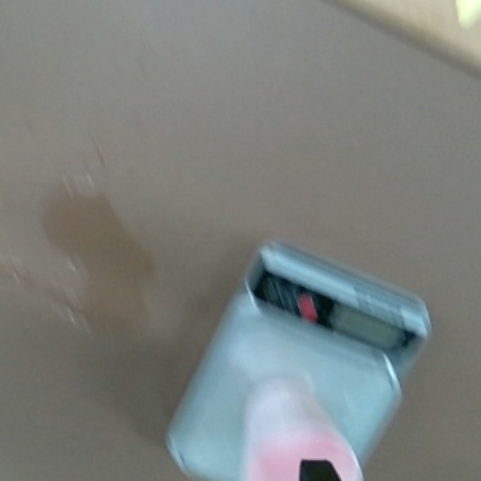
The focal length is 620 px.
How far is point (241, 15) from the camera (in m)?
0.44
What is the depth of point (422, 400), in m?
0.52
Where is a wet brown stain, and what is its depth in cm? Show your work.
Pixel: (85, 228)
Edges: (77, 189), (131, 332)
Size in pixels = sqrt((131 - 77)**2 + (332 - 189)**2) = 153 px
Real size ~ 12.5 cm
Distance from the camera = focal length * real size / size in pixels = 620 * 12.5 / 153 = 50.7 cm
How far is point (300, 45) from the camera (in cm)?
44.5
